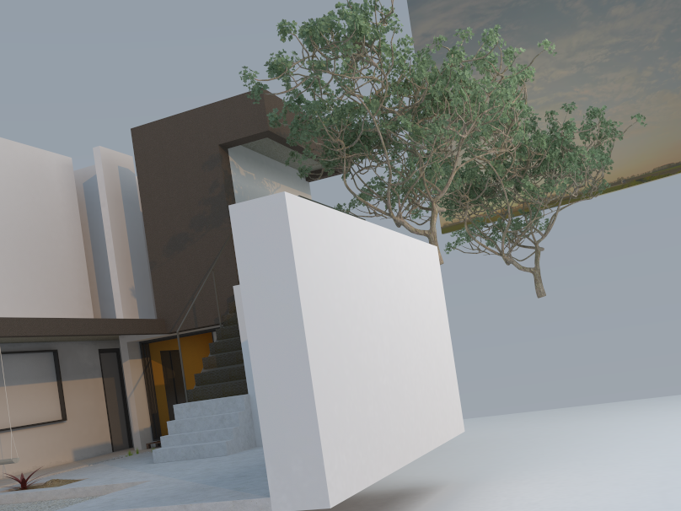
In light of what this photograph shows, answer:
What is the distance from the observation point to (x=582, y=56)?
22.0m

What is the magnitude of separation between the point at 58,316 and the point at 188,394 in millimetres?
4270

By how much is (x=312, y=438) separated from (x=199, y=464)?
3910 millimetres

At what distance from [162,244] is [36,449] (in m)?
4.13

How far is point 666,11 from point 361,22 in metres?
14.6

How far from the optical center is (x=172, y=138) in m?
13.6

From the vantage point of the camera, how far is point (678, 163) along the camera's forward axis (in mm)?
20016

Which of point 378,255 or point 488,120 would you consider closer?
point 378,255

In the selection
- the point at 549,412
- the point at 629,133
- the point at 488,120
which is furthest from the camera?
the point at 629,133

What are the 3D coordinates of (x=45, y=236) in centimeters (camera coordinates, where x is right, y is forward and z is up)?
(-538, 1390, 33)

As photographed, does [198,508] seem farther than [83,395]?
No

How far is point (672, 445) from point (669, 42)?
14150mm

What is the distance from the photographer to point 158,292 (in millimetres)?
13440

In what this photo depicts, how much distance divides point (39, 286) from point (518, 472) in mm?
9027

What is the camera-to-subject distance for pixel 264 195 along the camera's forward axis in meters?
14.4

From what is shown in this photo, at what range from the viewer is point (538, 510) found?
694 centimetres

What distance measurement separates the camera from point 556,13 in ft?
74.1

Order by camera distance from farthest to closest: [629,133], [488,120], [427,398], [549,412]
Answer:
[629,133], [549,412], [488,120], [427,398]

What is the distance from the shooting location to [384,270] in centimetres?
741

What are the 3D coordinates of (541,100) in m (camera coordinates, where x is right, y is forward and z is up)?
(5.98, 22.71, 4.55)

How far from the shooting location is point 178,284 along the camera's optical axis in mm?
13292

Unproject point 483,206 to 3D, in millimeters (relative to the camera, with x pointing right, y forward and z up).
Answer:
(3305, 17403, 1127)

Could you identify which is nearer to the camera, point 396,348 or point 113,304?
point 396,348
